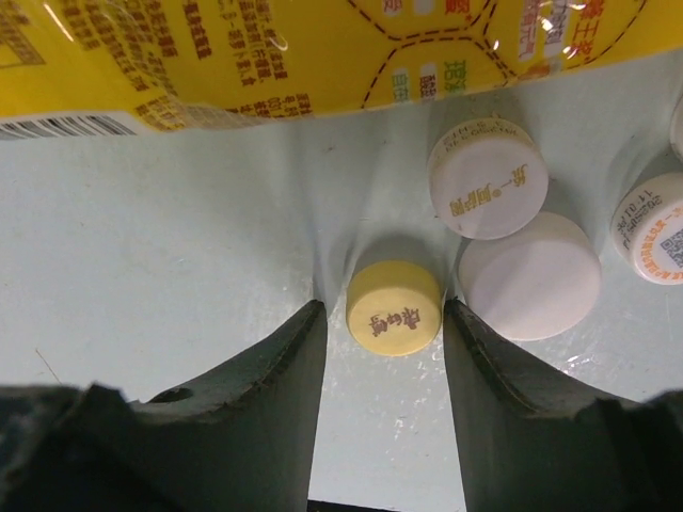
Question: whether the orange-yellow bottle seen at 394,309 is farther from the viewer than the spot at 289,369
Answer: Yes

Question: How far back from the lens is the spot at 495,314?
Answer: About 13.3 cm from the camera.

Question: The spot at 84,187: less than 20 cm from camera?
Answer: Yes

Question: How far is the spot at 118,140 from where the picture was taken?
Answer: It's 12.7 cm away.

Question: Which is farther away in this picture, the spot at 638,153 or the spot at 348,415?
Answer: That's the spot at 348,415.

Question: Say whether the spot at 218,142 is located less than 30 cm from the camera that shot this.
Answer: Yes

